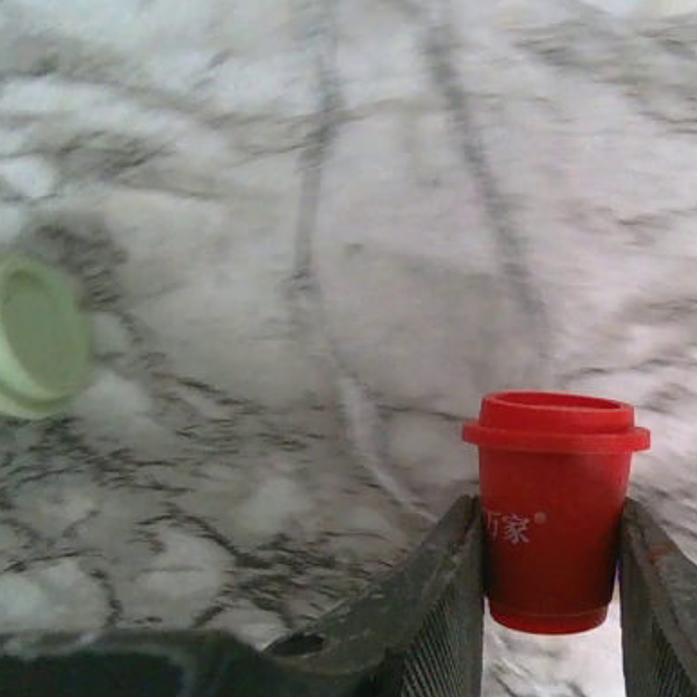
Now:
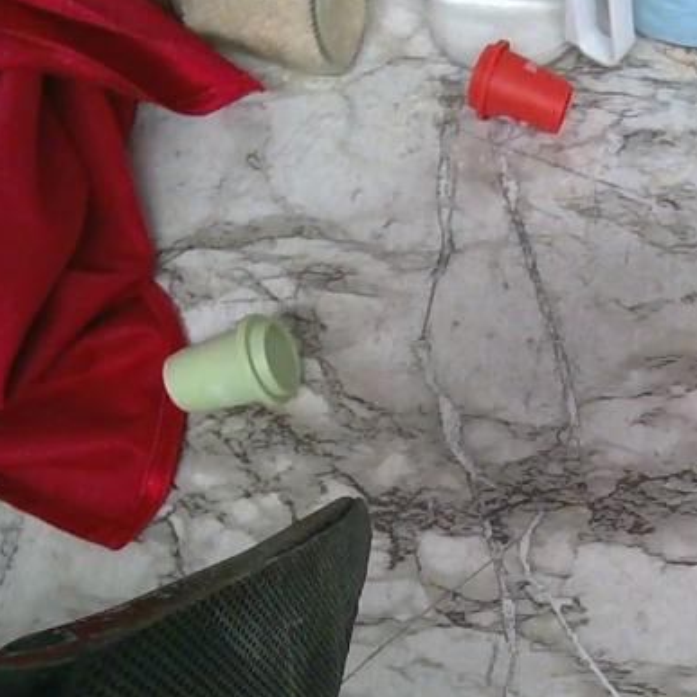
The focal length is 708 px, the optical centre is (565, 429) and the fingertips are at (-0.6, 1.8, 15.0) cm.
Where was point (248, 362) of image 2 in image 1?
out of view
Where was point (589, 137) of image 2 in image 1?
out of view
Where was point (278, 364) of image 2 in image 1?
[33, 339]
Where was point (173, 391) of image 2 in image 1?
out of view
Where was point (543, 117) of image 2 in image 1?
out of view
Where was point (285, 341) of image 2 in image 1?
[47, 290]
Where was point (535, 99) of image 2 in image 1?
out of view
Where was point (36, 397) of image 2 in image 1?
out of view
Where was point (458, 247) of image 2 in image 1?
[348, 110]
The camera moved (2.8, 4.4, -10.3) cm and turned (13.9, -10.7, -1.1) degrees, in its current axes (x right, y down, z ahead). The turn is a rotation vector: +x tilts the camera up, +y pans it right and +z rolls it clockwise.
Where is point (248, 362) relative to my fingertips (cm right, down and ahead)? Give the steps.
Same point in image 1: out of view, so can't triangulate
Estimated depth ≈ 25.6 cm
Right of the camera = (x - centre x) × depth / focal length = (248 - 565) × 25.6 / 708 = -11.5 cm
Down from the camera = (y - centre y) × depth / focal length = (362 - 429) × 25.6 / 708 = -2.4 cm
From the fingertips = (right, down, depth) - fingertips = (-11.5, -2.4, 25.6) - (-0.6, 1.8, 15.0) = (-10.9, -4.2, 10.6) cm
Between the fingers? no
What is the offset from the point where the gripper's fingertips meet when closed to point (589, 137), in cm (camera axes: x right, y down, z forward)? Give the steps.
Same point in image 1: out of view, so can't triangulate
Estimated depth ≈ 34.1 cm
Right of the camera = (x - centre x) × depth / focal length = (589 - 565) × 34.1 / 708 = 1.2 cm
Down from the camera = (y - centre y) × depth / focal length = (137 - 429) × 34.1 / 708 = -14.1 cm
From the fingertips = (right, down, depth) - fingertips = (1.2, -14.1, 34.1) - (-0.6, 1.8, 15.0) = (1.8, -15.9, 19.1) cm
Between the fingers? no
